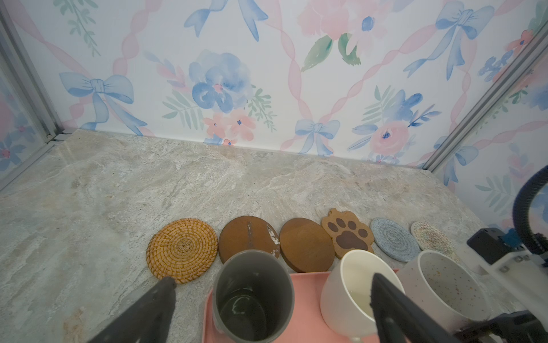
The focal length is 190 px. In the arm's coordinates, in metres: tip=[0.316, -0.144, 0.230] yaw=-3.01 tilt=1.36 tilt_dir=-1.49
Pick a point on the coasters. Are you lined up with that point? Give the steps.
Coasters: at (305, 243)
Going straight down, the gripper lands: below the picture
Error right in the picture ≈ 0.119 m
Error up in the picture ≈ 0.169 m
Picture right, in the arm's axes = (cos(yaw), sin(yaw)) = (cos(-3.01), sin(-3.01)) = (-0.991, -0.131)
Picture up, in the arm's axes = (-sin(yaw), cos(yaw)) = (0.131, -0.991)
Move = error right × picture right + error up × picture up = 0.119 × (-0.991, -0.131) + 0.169 × (0.131, -0.991) = (-0.096, -0.183) m
New position = tip + move = (0.316, -0.144) + (-0.096, -0.183) = (0.220, -0.327) m
Distance to move = √((-0.096)² + (-0.183)²) = 0.207 m
Lined up (within 0.02 m)? 0.207 ≥ 0.02, so no
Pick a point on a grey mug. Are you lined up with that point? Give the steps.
Grey mug: at (252, 296)
Going straight down, the gripper lands: below the picture
Error right in the picture ≈ 0.021 m
Error up in the picture ≈ 0.075 m
Picture right, in the arm's axes = (cos(yaw), sin(yaw)) = (cos(-3.01), sin(-3.01)) = (-0.991, -0.131)
Picture up, in the arm's axes = (-sin(yaw), cos(yaw)) = (0.131, -0.991)
Move = error right × picture right + error up × picture up = 0.021 × (-0.991, -0.131) + 0.075 × (0.131, -0.991) = (-0.011, -0.077) m
New position = tip + move = (0.316, -0.144) + (-0.011, -0.077) = (0.305, -0.221) m
Distance to move = √((-0.011)² + (-0.077)²) = 0.078 m
Lined up (within 0.02 m)? 0.078 ≥ 0.02, so no
